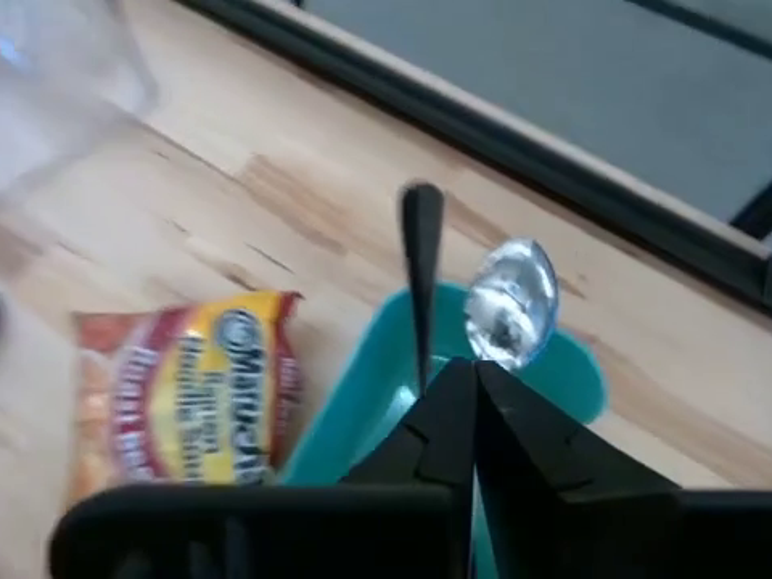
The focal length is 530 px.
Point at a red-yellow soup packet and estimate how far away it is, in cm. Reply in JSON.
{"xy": [188, 369], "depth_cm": 22.6}
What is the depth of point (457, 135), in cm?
33.7
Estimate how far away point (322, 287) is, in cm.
30.1
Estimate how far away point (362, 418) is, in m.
0.25
